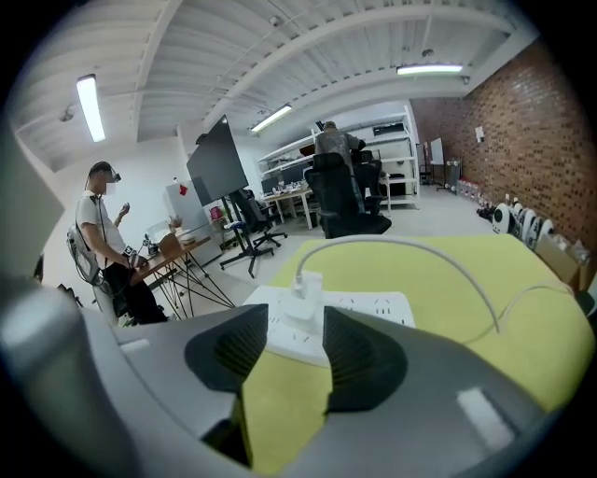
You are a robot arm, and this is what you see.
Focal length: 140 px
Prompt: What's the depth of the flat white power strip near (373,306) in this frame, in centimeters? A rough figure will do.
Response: Somewhere near 14 centimeters.

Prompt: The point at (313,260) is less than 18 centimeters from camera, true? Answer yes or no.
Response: no

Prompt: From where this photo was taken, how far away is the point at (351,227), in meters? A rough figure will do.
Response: That's 1.14 meters.

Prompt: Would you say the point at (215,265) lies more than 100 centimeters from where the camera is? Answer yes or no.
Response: yes

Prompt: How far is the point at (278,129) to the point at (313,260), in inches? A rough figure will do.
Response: About 174 inches apart.

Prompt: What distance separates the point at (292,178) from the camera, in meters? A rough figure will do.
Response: About 3.10 meters from the camera.

